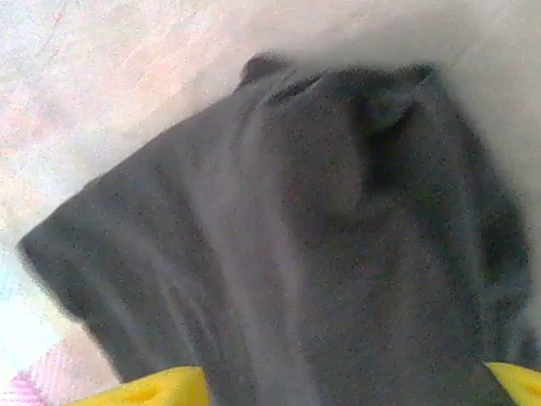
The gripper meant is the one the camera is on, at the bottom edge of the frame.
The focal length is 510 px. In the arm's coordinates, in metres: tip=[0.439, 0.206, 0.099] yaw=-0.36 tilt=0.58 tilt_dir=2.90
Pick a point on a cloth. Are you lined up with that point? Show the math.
Cloth: at (314, 243)
Spot straight below the gripper: (465, 227)
Offset right in the image ≈ -0.035 m
Offset up in the image ≈ -0.004 m
Image right, in the arm's axes = (cos(yaw), sin(yaw)) = (cos(-0.36), sin(-0.36)) = (0.936, -0.352)
Image up, in the arm's axes = (-sin(yaw), cos(yaw)) = (0.352, 0.936)
Move = offset right × image right + offset up × image up = -0.035 × (0.936, -0.352) + (-0.004) × (0.352, 0.936) = (-0.034, 0.009) m
Target = tip + move = (0.439, 0.206) + (-0.034, 0.009) = (0.405, 0.215) m
Length of the move = √((-0.034)² + 0.009²) = 0.035 m
Lined up (within 0.02 m)? 0.035 ≥ 0.02, so no
